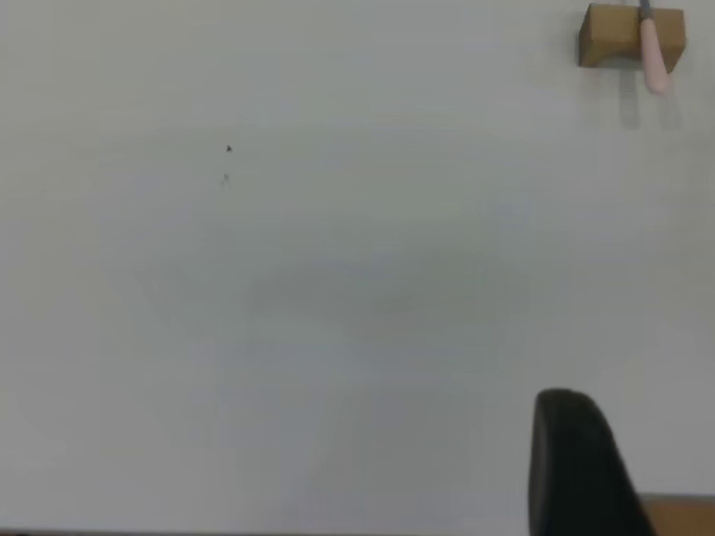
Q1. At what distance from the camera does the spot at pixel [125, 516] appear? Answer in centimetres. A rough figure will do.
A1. 45 centimetres.

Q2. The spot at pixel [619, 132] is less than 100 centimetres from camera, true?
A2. Yes.

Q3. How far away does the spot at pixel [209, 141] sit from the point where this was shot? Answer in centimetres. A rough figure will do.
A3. 55 centimetres.

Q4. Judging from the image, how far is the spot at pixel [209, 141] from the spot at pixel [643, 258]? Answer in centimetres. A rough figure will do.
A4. 27 centimetres.

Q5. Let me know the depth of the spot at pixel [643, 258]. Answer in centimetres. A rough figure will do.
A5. 50 centimetres.

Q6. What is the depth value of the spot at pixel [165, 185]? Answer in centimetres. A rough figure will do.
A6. 54 centimetres.

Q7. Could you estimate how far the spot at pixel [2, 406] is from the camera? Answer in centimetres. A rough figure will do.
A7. 47 centimetres.

